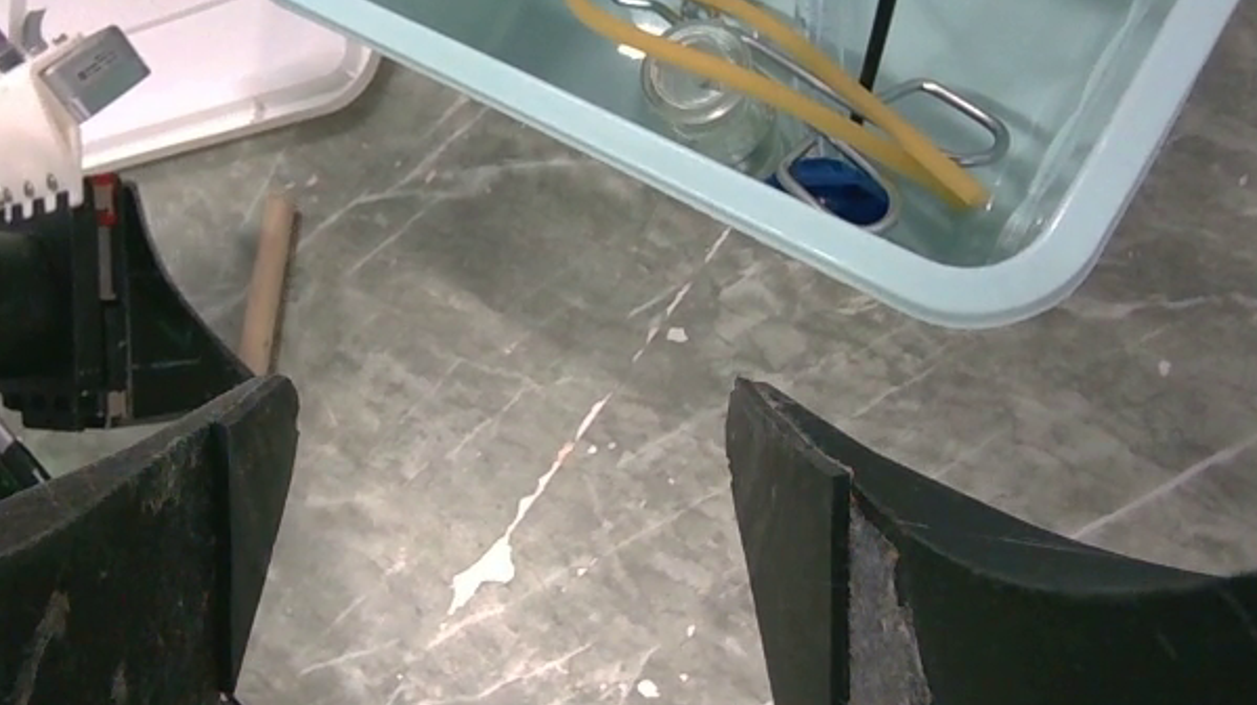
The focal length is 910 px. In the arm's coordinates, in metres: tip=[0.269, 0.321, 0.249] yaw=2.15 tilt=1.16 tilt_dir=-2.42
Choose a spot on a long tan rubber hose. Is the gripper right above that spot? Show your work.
Long tan rubber hose: pixel (897, 145)
Spot straight below the gripper: (725, 480)
Offset right in the picture ~ 0.074 m
Offset up in the picture ~ 0.107 m
Picture right, in the arm's axes = (cos(yaw), sin(yaw)) = (cos(2.15), sin(2.15)) = (-0.547, 0.837)
Picture up, in the arm's axes = (-sin(yaw), cos(yaw)) = (-0.837, -0.547)
Move = offset right * picture right + offset up * picture up = 0.074 * (-0.547, 0.837) + 0.107 * (-0.837, -0.547) = (-0.130, 0.003) m
Target = tip + move = (0.269, 0.321) + (-0.130, 0.003) = (0.139, 0.324) m
Length of the move = sqrt((-0.130)**2 + 0.003**2) = 0.130 m
Lined up (within 0.02 m)? 0.130 >= 0.02, so no
